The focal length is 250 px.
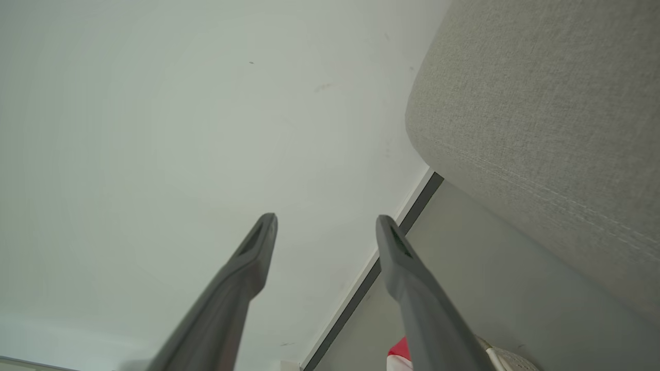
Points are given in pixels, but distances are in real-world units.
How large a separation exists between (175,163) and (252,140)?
20.2 centimetres

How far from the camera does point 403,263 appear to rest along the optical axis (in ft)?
0.27

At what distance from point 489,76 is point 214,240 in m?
0.75

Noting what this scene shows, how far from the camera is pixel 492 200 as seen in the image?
25.7 cm

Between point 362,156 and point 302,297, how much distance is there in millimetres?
555

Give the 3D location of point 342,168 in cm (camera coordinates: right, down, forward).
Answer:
(3.6, -10.3, 69.7)

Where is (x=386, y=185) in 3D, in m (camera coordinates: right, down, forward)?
(0.170, -0.059, 0.745)

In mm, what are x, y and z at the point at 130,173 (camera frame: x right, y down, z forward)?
(-496, -79, 613)

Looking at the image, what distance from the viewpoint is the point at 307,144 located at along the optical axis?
2.129 ft

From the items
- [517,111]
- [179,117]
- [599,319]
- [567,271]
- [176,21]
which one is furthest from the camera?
[179,117]

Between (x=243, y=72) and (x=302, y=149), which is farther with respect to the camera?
(x=302, y=149)

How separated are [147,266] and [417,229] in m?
0.83

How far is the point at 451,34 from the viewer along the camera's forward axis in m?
0.30

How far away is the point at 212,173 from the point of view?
0.65 m

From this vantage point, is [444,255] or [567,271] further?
[444,255]

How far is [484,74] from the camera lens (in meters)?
0.23

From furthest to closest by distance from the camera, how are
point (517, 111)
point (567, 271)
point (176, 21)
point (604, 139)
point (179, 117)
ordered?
point (179, 117) → point (176, 21) → point (567, 271) → point (517, 111) → point (604, 139)

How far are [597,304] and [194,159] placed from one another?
0.83 meters

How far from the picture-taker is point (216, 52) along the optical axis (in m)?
0.53

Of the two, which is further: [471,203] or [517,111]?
[471,203]

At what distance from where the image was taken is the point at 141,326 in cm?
85.9

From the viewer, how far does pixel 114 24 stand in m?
0.47

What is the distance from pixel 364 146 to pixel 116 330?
1.05 metres
